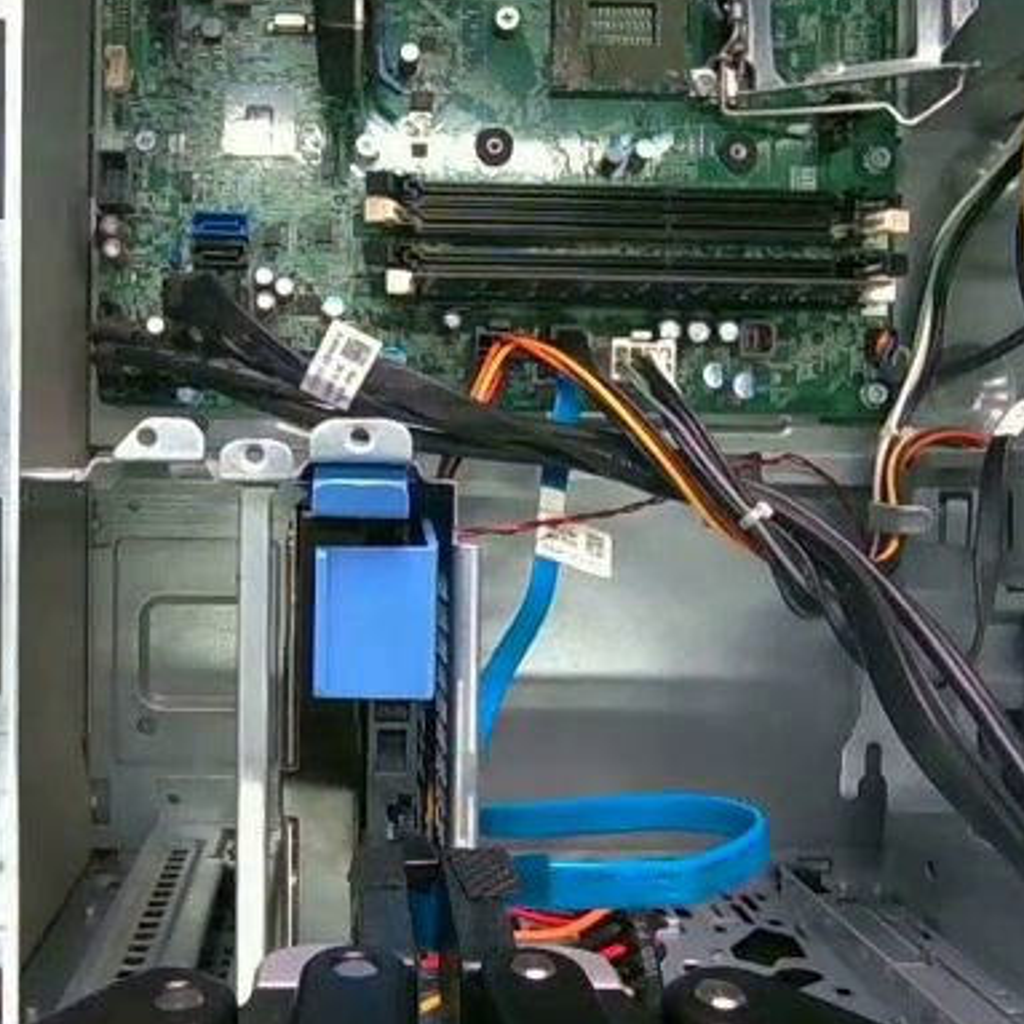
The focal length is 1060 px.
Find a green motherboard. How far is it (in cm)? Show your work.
Location: (538, 22)
Endpoints: (103, 112), (894, 128)
Size in pixels = sqrt((894 - 103)^2 + (128 - 112)^2) = 791 px
Real size ≈ 24.2 cm
Distance from the camera = focal length * real size / size in pixels = 1060 * 24.2 / 791 = 32.4 cm
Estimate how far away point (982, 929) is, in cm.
28.4
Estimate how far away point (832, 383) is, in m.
0.327
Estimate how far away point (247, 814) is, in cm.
18.6
